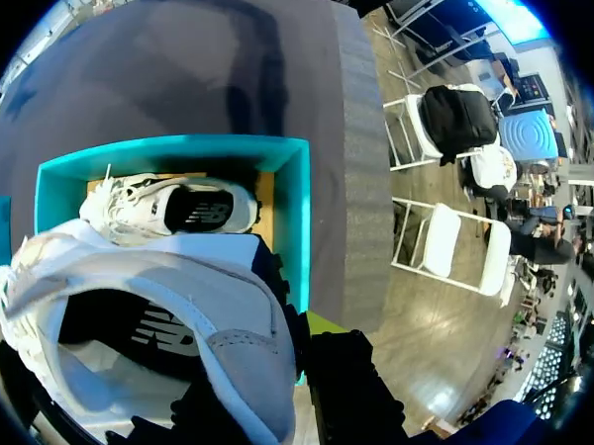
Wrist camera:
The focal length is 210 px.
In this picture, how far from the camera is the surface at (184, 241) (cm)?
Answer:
10.1
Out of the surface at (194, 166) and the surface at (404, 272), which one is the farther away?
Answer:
surface at (404, 272)
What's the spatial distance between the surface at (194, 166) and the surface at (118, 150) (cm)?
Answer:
12.0
